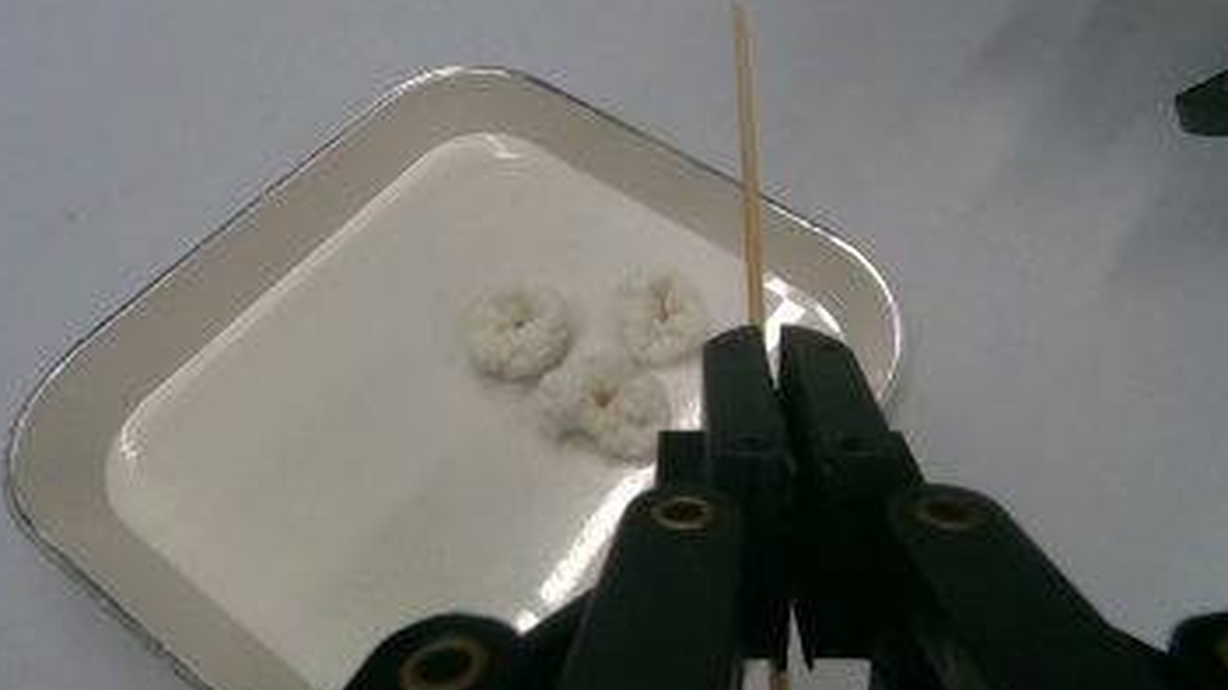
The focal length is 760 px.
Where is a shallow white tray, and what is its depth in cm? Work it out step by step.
Location: (288, 485)
Edge pixels: (135, 625), (700, 166)
Span in pixels = √((700 − 135)² + (625 − 166)²) = 728 px
Physical span ≈ 15.2 cm
Depth = focal length × physical span ÷ span in pixels = 760 × 15.2 ÷ 728 = 15.9 cm
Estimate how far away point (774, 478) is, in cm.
7.8
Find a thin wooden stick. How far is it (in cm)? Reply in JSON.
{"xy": [739, 22], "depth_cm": 24.4}
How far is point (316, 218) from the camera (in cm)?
19.5
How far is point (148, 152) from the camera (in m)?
0.214
